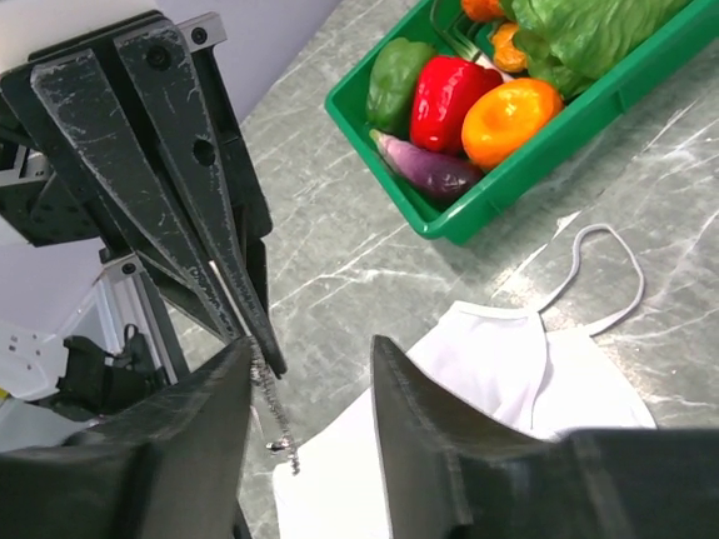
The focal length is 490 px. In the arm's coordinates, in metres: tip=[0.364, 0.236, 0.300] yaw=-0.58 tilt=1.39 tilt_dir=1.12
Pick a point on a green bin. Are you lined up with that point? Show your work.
Green bin: at (689, 31)
Where the gripper would land if it went straight down: (548, 456)
Gap right in the picture ~ 0.166 m
Gap up in the picture ~ 0.282 m
Picture right, in the arm's axes = (cos(yaw), sin(yaw)) = (cos(-0.58), sin(-0.58)) = (0.836, -0.548)
Picture up, in the arm's axes = (-sin(yaw), cos(yaw)) = (0.548, 0.836)
Move = gap right * picture right + gap up * picture up = 0.166 * (0.836, -0.548) + 0.282 * (0.548, 0.836) = (0.293, 0.145) m
Target = tip + move = (0.364, 0.236) + (0.293, 0.145) = (0.657, 0.381) m
Length of the move = sqrt(0.293**2 + 0.145**2) = 0.327 m
Lined up (within 0.02 m)? 0.327 >= 0.02, so no
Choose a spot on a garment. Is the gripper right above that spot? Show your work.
Garment: at (545, 382)
Where the gripper would land if it went straight down: (548, 456)
Gap right in the picture ~ 0.008 m
Gap up in the picture ~ 0.053 m
Picture right, in the arm's axes = (cos(yaw), sin(yaw)) = (cos(-0.58), sin(-0.58)) = (0.836, -0.548)
Picture up, in the arm's axes = (-sin(yaw), cos(yaw)) = (0.548, 0.836)
Move = gap right * picture right + gap up * picture up = 0.008 * (0.836, -0.548) + 0.053 * (0.548, 0.836) = (0.036, 0.040) m
Target = tip + move = (0.364, 0.236) + (0.036, 0.040) = (0.400, 0.276) m
Length of the move = sqrt(0.036**2 + 0.040**2) = 0.054 m
Lined up (within 0.02 m)? 0.054 >= 0.02, so no
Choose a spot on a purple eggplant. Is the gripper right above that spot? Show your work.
Purple eggplant: at (442, 178)
Where the gripper would land if it went straight down: (548, 456)
Gap right in the picture ~ -0.035 m
Gap up in the picture ~ 0.235 m
Picture right, in the arm's axes = (cos(yaw), sin(yaw)) = (cos(-0.58), sin(-0.58)) = (0.836, -0.548)
Picture up, in the arm's axes = (-sin(yaw), cos(yaw)) = (0.548, 0.836)
Move = gap right * picture right + gap up * picture up = -0.035 * (0.836, -0.548) + 0.235 * (0.548, 0.836) = (0.100, 0.216) m
Target = tip + move = (0.364, 0.236) + (0.100, 0.216) = (0.464, 0.452) m
Length of the move = sqrt(0.100**2 + 0.216**2) = 0.238 m
Lined up (within 0.02 m)? 0.238 >= 0.02, so no
